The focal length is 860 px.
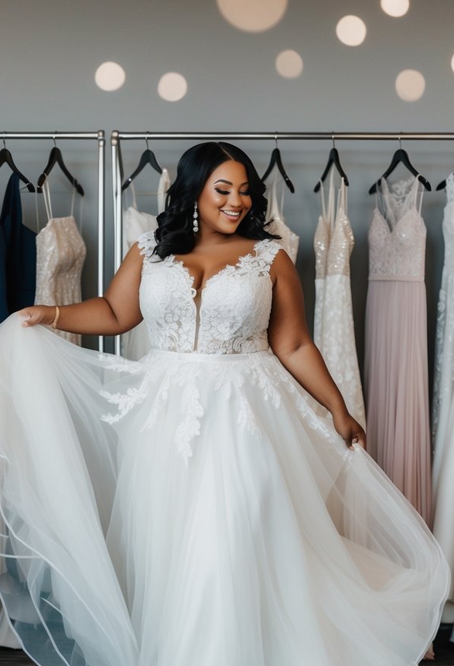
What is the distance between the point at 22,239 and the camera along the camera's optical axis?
349cm

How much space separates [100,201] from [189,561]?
162 cm

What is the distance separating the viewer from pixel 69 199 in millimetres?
3895

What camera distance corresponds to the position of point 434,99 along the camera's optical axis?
4.01 metres

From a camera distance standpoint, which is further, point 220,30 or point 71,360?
point 220,30

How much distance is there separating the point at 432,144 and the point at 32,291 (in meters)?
1.93

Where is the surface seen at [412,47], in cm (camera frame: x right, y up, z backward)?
(85, 131, -400)

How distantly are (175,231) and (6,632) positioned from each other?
5.80 ft

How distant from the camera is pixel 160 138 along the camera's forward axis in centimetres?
349

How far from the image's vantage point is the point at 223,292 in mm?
2655

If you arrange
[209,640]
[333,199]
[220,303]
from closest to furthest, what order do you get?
[209,640]
[220,303]
[333,199]

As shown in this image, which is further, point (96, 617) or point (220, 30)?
point (220, 30)

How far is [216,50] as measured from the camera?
3931mm

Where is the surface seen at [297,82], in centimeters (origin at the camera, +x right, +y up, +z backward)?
(32, 114, -395)

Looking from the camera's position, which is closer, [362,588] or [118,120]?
[362,588]

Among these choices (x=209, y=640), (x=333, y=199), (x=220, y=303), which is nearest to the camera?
(x=209, y=640)

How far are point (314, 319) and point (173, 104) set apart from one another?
1.16 meters

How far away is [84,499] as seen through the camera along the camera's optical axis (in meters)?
2.45

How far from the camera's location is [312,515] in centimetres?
253

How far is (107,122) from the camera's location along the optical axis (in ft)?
12.8

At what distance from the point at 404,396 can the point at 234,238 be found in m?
1.13

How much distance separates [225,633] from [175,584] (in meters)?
0.20

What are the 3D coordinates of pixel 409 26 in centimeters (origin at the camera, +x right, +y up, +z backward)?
(83, 140, -399)
